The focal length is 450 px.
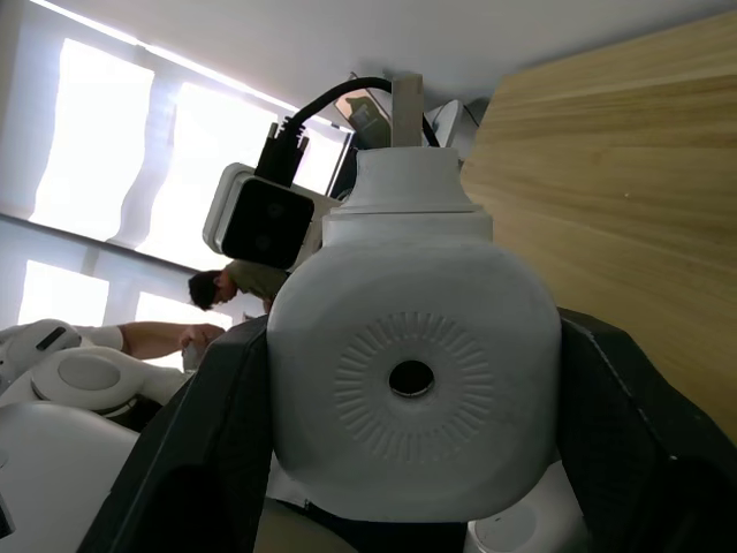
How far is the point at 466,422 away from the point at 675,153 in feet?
1.218

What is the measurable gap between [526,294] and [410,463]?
3.9 centimetres

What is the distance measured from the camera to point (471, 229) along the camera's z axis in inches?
3.46

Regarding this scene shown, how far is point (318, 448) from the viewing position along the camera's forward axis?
86 millimetres

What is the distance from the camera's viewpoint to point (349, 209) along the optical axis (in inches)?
3.55

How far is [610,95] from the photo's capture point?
44.6 centimetres

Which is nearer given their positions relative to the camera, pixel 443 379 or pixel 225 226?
pixel 443 379

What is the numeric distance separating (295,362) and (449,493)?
39 millimetres

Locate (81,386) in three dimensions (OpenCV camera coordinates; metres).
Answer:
(-0.186, 0.071, 0.288)

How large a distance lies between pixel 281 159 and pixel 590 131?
0.371 meters

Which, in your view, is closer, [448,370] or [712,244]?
[448,370]

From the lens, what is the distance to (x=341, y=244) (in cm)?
8.7

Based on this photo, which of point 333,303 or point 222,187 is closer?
point 333,303

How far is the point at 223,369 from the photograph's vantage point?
0.073 m

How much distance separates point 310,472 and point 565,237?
0.421 m

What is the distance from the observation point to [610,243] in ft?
1.270

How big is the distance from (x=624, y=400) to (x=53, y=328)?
0.441 m

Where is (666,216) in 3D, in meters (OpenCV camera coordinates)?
(0.230, -0.046, 0.343)

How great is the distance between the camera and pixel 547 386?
0.271ft

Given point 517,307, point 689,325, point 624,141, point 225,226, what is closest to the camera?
point 517,307

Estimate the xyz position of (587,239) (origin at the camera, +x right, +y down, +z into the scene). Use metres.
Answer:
(0.203, -0.034, 0.416)

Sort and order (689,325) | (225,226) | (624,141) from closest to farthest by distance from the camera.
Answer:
(225,226), (689,325), (624,141)

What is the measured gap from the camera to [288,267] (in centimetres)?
23.2
